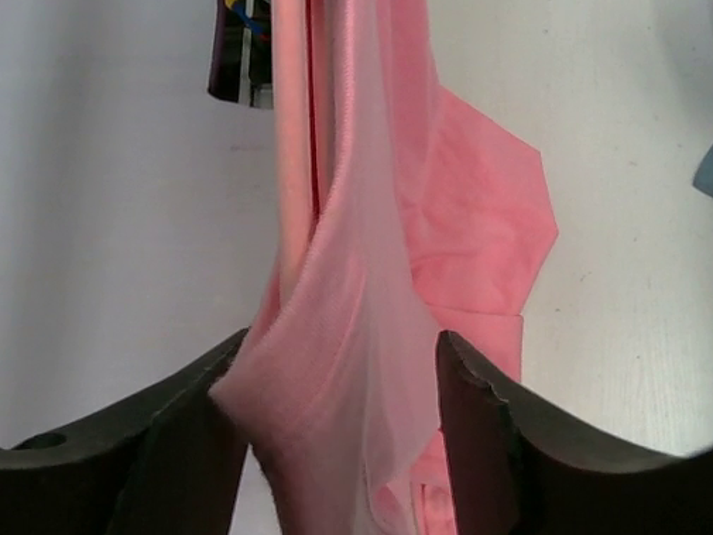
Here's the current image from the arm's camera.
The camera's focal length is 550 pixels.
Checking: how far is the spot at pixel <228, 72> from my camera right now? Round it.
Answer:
50 centimeters
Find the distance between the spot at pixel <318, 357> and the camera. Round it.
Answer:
10 centimeters
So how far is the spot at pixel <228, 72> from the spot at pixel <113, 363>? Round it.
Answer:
27 centimeters
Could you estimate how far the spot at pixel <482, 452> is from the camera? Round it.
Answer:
8 centimeters
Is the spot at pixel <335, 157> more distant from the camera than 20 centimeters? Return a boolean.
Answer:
false
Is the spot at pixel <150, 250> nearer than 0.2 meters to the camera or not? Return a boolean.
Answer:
false
